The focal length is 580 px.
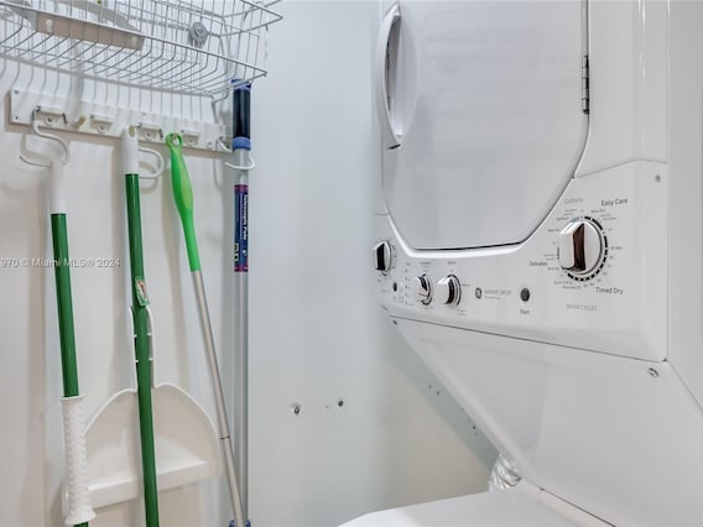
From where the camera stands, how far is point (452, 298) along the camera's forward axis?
3.37 feet

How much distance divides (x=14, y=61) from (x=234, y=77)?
46cm

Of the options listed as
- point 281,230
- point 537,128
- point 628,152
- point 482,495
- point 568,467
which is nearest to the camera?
point 628,152

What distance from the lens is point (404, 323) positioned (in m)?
1.31

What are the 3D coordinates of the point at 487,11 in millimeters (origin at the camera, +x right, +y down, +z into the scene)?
(226, -420, 962)

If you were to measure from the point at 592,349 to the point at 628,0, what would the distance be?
45 cm

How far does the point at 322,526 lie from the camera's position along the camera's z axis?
1620mm

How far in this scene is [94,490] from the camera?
4.10ft

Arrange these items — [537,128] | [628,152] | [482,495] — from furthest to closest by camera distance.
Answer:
[482,495], [537,128], [628,152]

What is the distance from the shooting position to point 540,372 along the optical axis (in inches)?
37.8

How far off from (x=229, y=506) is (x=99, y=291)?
639mm

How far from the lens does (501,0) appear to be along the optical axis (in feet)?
3.04

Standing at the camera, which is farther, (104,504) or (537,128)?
(104,504)

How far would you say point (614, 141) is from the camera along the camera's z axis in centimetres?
72

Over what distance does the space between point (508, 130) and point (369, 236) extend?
0.82 metres

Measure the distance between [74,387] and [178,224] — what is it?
45 cm

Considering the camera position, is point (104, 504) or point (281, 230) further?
point (281, 230)

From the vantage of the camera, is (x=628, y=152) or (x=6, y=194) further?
(x=6, y=194)

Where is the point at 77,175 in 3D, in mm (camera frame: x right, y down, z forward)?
(-615, -198, 1305)

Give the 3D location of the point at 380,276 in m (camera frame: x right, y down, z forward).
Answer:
(0.07, 0.03, 1.35)

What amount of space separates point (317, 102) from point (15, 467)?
1152 millimetres

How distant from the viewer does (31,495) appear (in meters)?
1.25

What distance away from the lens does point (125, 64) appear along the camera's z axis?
1301 millimetres
